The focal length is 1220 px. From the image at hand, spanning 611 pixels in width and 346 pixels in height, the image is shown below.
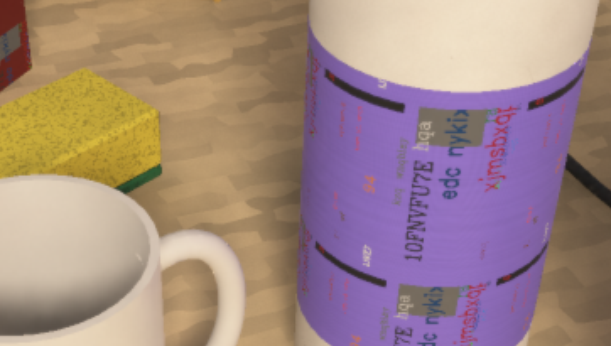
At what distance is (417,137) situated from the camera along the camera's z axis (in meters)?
0.374

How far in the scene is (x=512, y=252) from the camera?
408mm

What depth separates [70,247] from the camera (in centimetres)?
41.4

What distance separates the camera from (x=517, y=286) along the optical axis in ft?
1.380

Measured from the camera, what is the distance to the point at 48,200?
40.3 centimetres

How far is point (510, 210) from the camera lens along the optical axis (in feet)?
1.296

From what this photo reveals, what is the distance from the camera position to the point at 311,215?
42.3 centimetres

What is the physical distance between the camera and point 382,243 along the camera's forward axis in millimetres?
401
